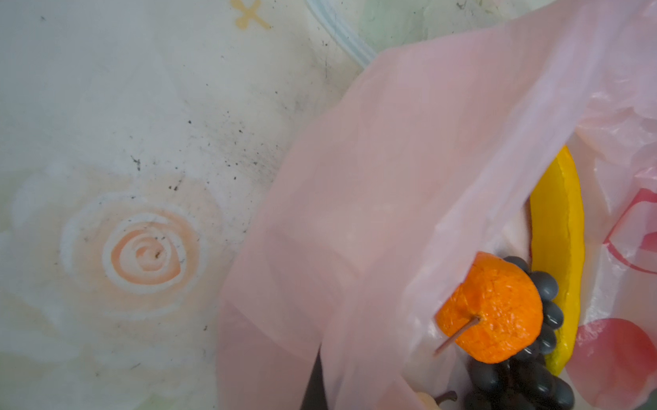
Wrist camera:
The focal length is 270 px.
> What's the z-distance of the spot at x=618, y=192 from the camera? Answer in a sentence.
From the look of it, the spot at x=618, y=192 is 0.188 m from the camera.
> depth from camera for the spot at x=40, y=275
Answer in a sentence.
Seen from the camera, the spot at x=40, y=275 lies at a depth of 0.105 m.
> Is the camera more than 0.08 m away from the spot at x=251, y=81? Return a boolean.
True
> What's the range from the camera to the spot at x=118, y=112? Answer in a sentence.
In this image, the depth of the spot at x=118, y=112 is roughly 0.124 m.
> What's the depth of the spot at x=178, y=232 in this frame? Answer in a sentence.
Along the camera's viewing axis, the spot at x=178, y=232 is 0.125 m out.
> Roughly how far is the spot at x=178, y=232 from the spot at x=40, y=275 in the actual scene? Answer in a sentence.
The estimated distance from the spot at x=40, y=275 to the spot at x=178, y=232 is 0.048 m.
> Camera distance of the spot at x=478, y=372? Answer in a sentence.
The camera is separated from the spot at x=478, y=372 by 0.161 m.
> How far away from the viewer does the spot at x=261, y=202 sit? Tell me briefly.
The scene depth at the spot at x=261, y=202 is 0.141 m.
